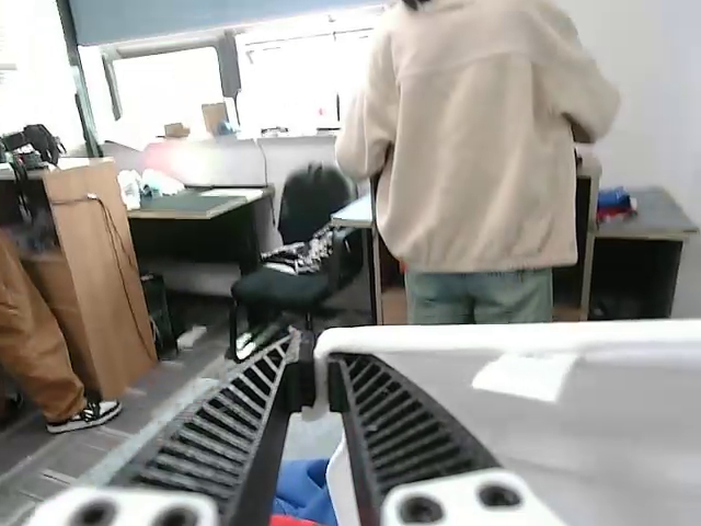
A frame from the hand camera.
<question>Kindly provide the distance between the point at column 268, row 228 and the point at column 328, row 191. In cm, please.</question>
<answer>37</answer>
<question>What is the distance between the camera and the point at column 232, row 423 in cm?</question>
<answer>9</answer>
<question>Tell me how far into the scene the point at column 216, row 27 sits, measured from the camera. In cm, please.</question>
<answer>223</answer>
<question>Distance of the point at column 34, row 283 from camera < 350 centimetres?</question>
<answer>Yes</answer>
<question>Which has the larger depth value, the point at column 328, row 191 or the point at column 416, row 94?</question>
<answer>point at column 328, row 191</answer>
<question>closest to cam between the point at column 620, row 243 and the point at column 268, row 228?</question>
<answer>point at column 620, row 243</answer>
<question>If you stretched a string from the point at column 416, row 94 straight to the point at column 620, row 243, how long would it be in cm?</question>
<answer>107</answer>
